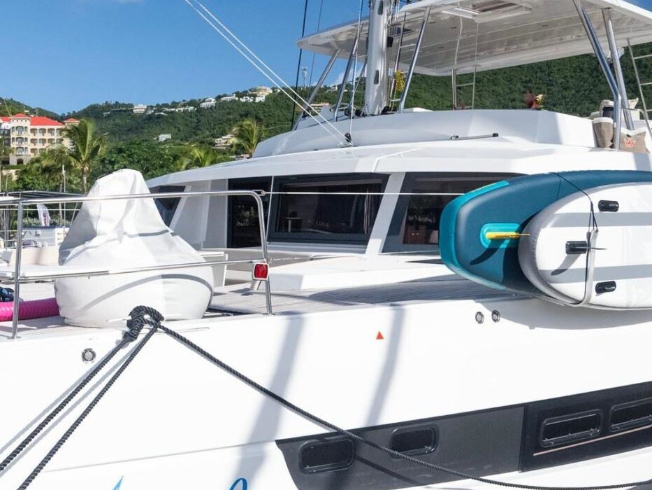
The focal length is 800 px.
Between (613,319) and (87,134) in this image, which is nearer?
(613,319)

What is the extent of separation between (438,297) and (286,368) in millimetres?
1418

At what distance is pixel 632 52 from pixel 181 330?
21.3 ft

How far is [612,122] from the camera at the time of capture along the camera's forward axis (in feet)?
22.9

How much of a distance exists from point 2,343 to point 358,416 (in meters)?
1.65

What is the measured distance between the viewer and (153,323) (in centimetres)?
300

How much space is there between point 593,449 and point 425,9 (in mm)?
3722

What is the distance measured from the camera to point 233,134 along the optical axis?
4256cm

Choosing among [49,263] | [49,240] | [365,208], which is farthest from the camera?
[49,240]

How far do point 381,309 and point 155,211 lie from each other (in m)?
1.10

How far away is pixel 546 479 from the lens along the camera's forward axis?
4.69 m

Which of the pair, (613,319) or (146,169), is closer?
(613,319)

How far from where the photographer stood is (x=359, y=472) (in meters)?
3.75

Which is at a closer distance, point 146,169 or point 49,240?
point 49,240

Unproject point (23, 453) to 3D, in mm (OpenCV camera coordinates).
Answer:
(-1089, 762, 2713)

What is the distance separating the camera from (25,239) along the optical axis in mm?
8009

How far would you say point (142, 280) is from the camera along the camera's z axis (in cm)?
323

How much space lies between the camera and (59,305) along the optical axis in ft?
10.9

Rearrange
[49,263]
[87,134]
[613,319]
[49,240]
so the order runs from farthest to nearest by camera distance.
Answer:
[87,134], [49,240], [613,319], [49,263]

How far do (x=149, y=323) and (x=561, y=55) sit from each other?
7042 millimetres

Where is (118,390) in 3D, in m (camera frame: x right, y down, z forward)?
(-0.78, 0.55, 2.92)

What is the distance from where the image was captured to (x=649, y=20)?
761 centimetres

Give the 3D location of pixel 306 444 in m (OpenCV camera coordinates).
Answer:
(-0.11, 0.86, 3.52)
